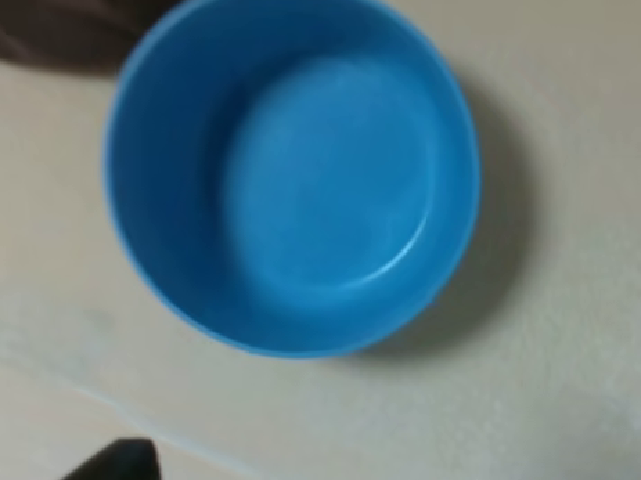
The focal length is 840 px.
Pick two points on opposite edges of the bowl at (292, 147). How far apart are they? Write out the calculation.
Physical size ≈ 11.3 cm
Edge pixels: (105, 165), (478, 165)
Apparent size = 478 - 105 = 373 px
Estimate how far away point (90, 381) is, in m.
0.32
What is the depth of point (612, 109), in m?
0.30
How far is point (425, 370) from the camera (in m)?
0.32
